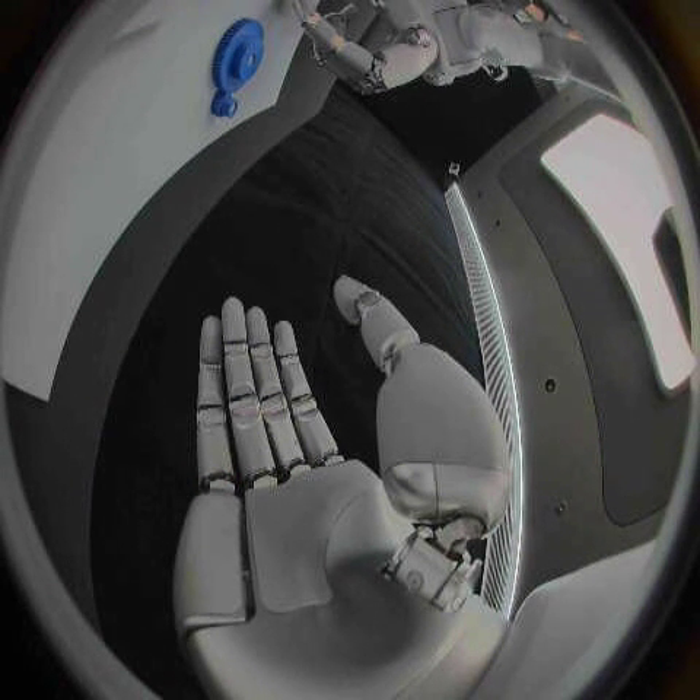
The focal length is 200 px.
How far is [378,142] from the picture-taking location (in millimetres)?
1518

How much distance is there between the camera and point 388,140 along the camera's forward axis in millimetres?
1704

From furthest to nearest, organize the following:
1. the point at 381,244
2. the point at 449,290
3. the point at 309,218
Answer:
the point at 449,290, the point at 381,244, the point at 309,218

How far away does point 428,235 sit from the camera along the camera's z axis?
4.655 ft

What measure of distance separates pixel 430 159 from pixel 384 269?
88.59 inches

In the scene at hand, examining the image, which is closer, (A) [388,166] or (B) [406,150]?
(A) [388,166]

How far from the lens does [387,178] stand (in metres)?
1.322

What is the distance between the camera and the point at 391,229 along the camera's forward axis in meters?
1.098

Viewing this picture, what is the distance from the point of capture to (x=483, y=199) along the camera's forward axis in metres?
1.689

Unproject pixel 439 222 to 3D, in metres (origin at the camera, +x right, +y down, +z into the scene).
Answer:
(0.950, -1.030, 1.736)

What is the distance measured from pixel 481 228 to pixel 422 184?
76.2 centimetres

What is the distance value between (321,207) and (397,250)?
19.00 inches

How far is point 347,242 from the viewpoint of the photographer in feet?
2.771

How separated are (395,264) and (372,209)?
0.319 m

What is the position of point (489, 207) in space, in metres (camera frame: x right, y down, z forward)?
(1.545, -1.218, 1.602)

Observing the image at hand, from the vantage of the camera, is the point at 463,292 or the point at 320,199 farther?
the point at 463,292

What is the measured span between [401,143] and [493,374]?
7.939 ft

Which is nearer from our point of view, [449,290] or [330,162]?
[330,162]

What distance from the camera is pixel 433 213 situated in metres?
1.704

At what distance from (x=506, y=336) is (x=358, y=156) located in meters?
1.573

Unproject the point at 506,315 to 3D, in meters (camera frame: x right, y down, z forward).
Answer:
(1.296, -0.207, 1.280)

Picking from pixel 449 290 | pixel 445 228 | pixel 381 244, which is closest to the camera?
pixel 381 244

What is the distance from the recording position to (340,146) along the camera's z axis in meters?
1.097
